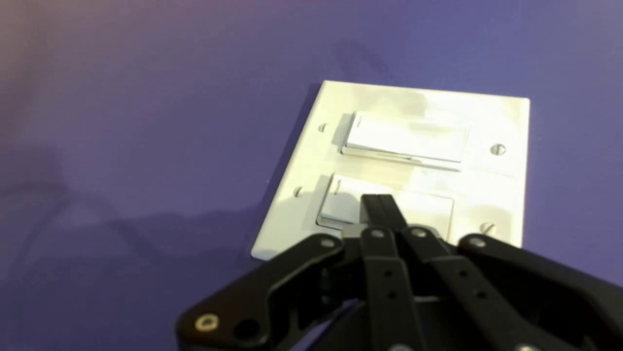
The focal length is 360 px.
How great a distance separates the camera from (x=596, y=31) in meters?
0.220

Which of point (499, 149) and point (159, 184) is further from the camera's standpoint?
point (159, 184)

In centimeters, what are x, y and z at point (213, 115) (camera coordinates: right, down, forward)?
(-7.1, -4.3, 25.1)

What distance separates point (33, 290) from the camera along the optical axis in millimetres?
205

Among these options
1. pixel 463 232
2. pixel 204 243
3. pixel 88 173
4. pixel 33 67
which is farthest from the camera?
pixel 33 67

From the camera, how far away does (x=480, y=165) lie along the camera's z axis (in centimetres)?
18.4

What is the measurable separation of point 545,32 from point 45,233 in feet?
1.113

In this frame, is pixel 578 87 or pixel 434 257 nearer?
pixel 434 257

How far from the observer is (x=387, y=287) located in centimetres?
9.1

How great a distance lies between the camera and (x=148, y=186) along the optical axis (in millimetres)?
229

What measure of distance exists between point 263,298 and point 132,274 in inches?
5.54

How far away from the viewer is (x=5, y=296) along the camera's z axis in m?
0.205

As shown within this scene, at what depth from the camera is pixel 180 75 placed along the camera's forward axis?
278 millimetres

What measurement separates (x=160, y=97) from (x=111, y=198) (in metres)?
0.086

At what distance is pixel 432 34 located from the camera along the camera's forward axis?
246 millimetres

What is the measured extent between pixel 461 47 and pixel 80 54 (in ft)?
1.038

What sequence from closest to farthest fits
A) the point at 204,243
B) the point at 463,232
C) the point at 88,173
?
the point at 463,232
the point at 204,243
the point at 88,173

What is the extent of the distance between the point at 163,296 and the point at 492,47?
0.247 m

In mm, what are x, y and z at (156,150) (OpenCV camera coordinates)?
(-107, -18, 244)

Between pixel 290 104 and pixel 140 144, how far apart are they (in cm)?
10.8

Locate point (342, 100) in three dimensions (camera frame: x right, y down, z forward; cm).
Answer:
(1.8, -4.9, 22.5)

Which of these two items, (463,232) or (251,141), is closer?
(463,232)

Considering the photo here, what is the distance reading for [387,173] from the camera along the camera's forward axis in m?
0.193
